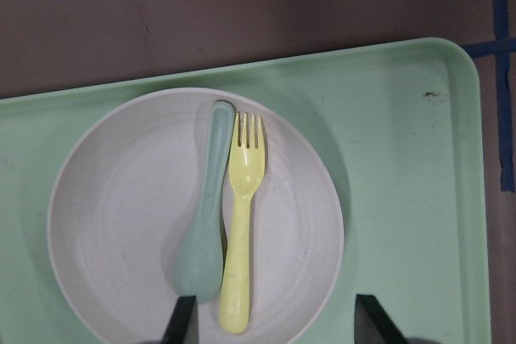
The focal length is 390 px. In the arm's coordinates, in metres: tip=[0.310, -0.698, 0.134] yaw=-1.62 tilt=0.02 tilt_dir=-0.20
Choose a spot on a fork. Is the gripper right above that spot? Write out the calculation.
Fork: pixel (247, 151)
Going straight down, the gripper lands at: (263, 239)
Gap right in the image ≈ -0.010 m
Gap up in the image ≈ 0.065 m
Image right, in the arm's axes = (cos(yaw), sin(yaw)) = (cos(-1.62), sin(-1.62)) = (-0.049, -0.999)
Image up, in the arm's axes = (-sin(yaw), cos(yaw)) = (0.999, -0.049)
Move = gap right × image right + gap up × image up = -0.010 × (-0.049, -0.999) + 0.065 × (0.999, -0.049) = (0.065, 0.007) m
Goal = tip + move = (0.310, -0.698) + (0.065, 0.007) = (0.375, -0.691) m
Distance to move = √(0.065² + 0.007²) = 0.065 m
Lined up (within 0.02 m)? 0.065 ≥ 0.02, so no
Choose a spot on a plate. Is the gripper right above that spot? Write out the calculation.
Plate: pixel (124, 198)
Going straight down, the gripper lands at: (263, 239)
Gap right in the image ≈ -0.098 m
Gap up in the image ≈ 0.033 m
Image right, in the arm's axes = (cos(yaw), sin(yaw)) = (cos(-1.62), sin(-1.62)) = (-0.049, -0.999)
Image up, in the arm's axes = (-sin(yaw), cos(yaw)) = (0.999, -0.049)
Move = gap right × image right + gap up × image up = -0.098 × (-0.049, -0.999) + 0.033 × (0.999, -0.049) = (0.038, 0.096) m
Goal = tip + move = (0.310, -0.698) + (0.038, 0.096) = (0.348, -0.602) m
Distance to move = √(0.038² + 0.096²) = 0.103 m
Lined up (within 0.02 m)? 0.103 ≥ 0.02, so no
